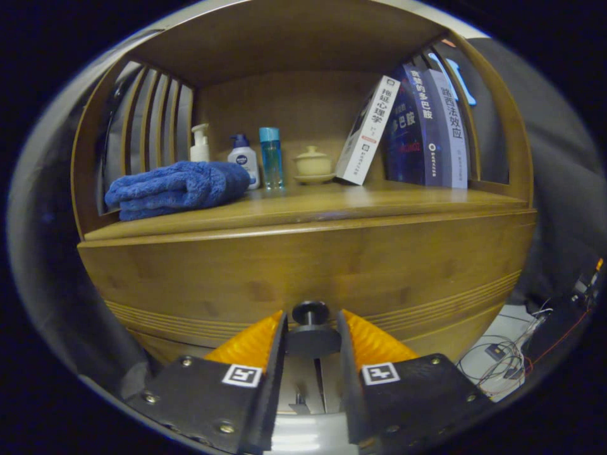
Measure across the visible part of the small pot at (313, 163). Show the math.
Real size: about 6.9 cm
Edge pixels: (294, 160), (331, 160)
Size in pixels = 331 - 294 = 37 px
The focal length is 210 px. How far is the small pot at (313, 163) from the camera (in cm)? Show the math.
Depth = focal length * real size / size in pixels = 210 * 6.9 / 37 = 39.2 cm
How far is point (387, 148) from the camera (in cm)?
39.8
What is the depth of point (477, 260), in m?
0.15
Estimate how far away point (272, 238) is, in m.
0.13
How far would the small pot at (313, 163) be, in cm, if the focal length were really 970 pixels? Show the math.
Depth = focal length * real size / size in pixels = 970 * 6.9 / 37 = 180.9 cm
